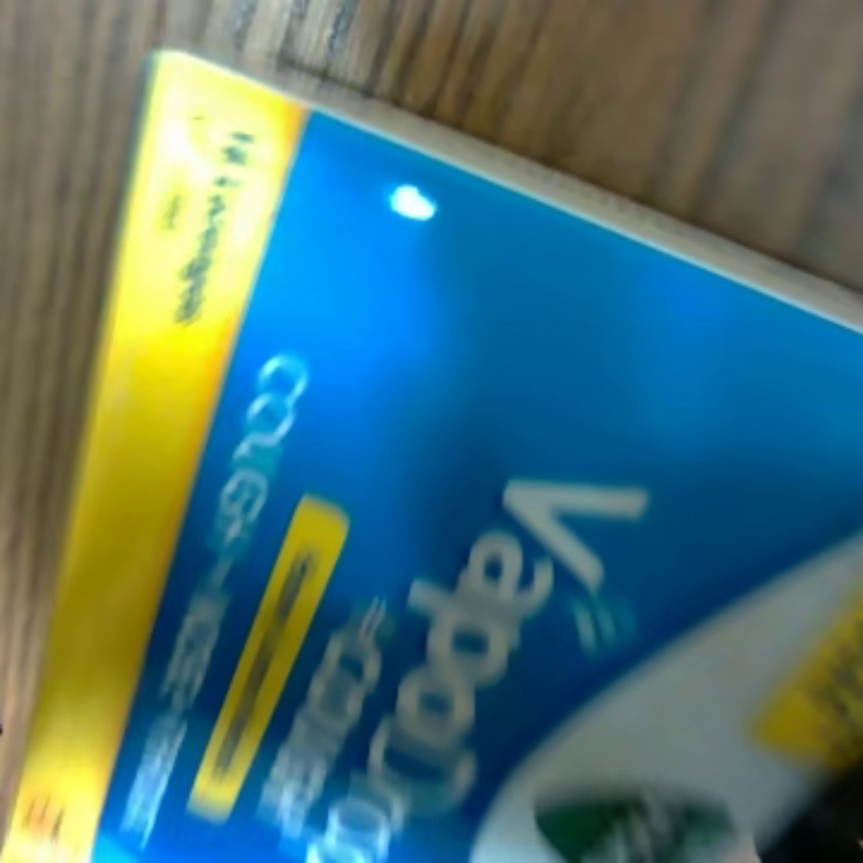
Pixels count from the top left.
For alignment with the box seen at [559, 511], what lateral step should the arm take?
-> right by 1.8cm
